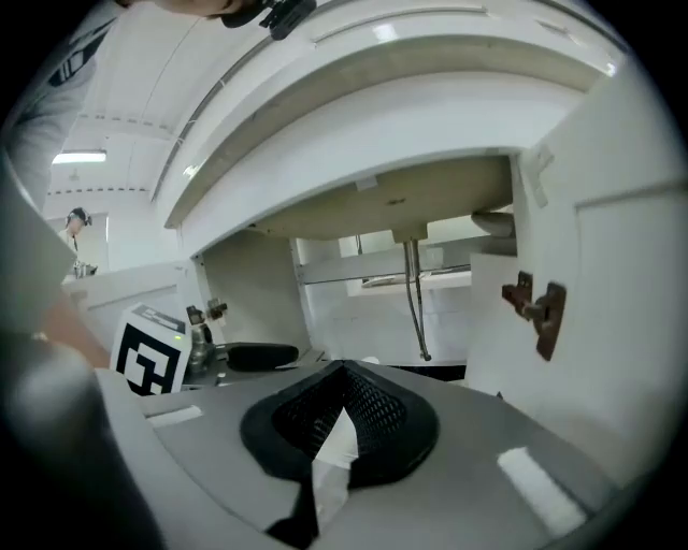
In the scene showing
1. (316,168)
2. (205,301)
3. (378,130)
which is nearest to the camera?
(378,130)

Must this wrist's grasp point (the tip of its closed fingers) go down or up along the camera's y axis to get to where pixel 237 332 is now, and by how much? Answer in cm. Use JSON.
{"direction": "down", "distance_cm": 10.1}

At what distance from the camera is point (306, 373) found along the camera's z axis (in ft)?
0.291

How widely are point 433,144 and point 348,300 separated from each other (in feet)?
1.991

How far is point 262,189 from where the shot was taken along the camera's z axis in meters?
0.170

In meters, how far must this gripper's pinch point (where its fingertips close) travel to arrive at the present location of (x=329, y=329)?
0.659

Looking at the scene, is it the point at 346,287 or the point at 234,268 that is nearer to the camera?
the point at 234,268

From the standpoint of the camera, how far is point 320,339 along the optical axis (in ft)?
2.491

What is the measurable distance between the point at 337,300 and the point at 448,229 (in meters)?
0.552

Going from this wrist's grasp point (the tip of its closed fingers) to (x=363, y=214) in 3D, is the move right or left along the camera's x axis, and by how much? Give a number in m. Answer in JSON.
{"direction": "right", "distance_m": 0.040}

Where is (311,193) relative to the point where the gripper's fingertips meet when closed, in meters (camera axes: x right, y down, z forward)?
(-0.027, -0.140, 0.049)

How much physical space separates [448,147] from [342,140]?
0.311 feet

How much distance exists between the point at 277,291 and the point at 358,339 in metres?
0.402

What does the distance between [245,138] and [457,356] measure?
0.870 metres

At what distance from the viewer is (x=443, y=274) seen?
0.673m

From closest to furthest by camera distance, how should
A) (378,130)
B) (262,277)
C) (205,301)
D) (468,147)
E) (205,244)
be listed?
(468,147) < (378,130) < (205,244) < (205,301) < (262,277)

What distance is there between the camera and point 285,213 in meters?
0.219

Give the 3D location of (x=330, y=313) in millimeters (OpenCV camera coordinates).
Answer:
(-61, 159, 713)

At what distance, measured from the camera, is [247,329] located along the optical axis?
1.413 feet

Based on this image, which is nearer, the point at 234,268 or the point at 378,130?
the point at 378,130

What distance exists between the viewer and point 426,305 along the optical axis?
1.845 feet

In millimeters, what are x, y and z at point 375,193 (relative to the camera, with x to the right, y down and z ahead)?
(40, -105, 189)

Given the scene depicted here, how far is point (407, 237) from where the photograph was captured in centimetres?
32.7

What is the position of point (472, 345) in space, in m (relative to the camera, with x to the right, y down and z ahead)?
(0.301, 0.159, 0.306)

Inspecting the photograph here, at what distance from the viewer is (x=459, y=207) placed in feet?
0.798

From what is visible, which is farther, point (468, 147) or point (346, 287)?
point (346, 287)

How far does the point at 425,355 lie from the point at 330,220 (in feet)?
1.652
